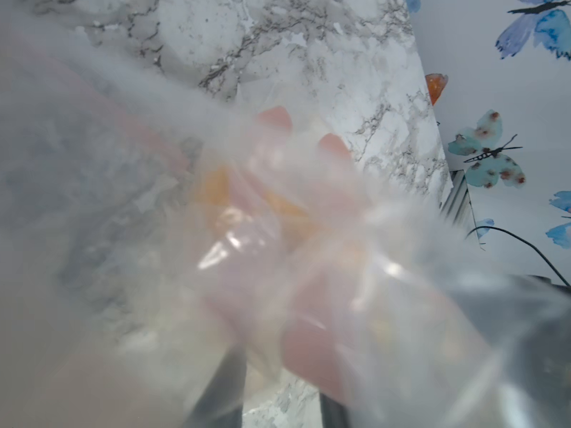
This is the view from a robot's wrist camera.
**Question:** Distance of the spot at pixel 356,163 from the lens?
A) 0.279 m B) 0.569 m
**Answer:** A

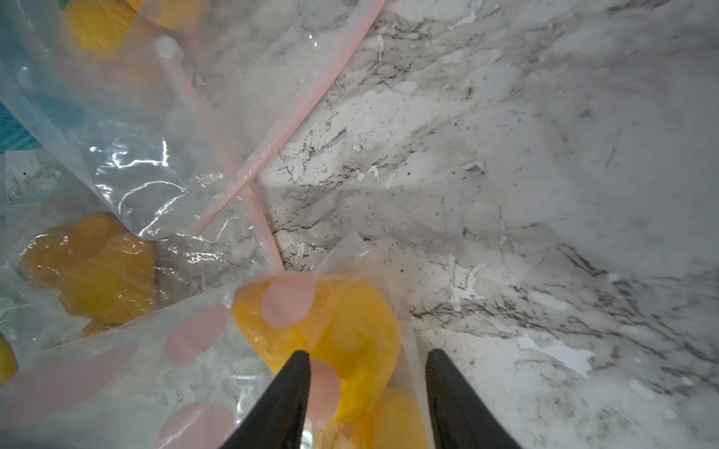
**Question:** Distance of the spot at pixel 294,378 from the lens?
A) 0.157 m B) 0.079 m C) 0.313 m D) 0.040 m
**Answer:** B

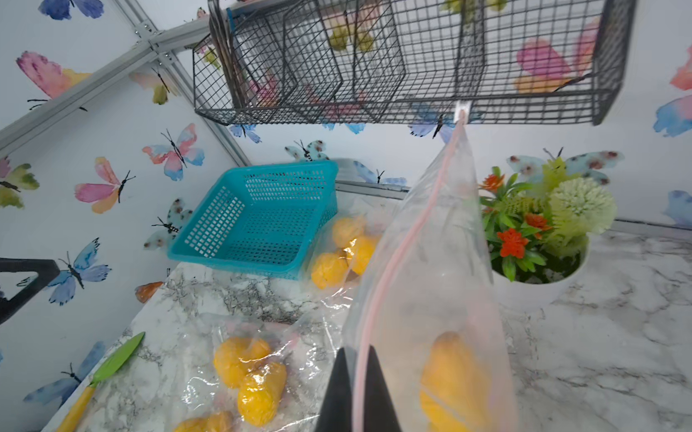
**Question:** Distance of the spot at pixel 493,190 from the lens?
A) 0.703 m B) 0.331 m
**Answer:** B

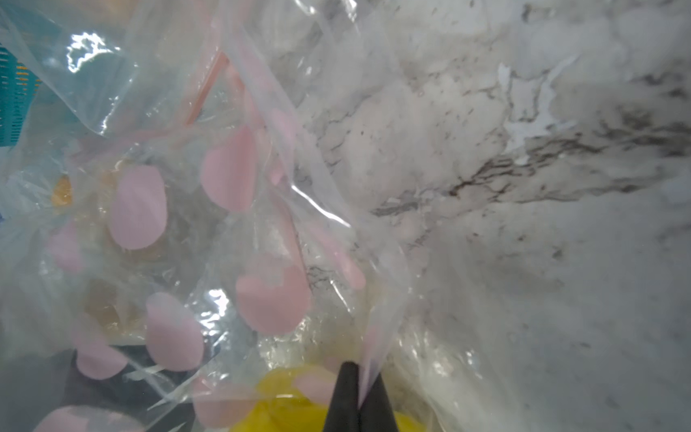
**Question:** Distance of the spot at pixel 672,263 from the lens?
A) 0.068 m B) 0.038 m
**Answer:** A

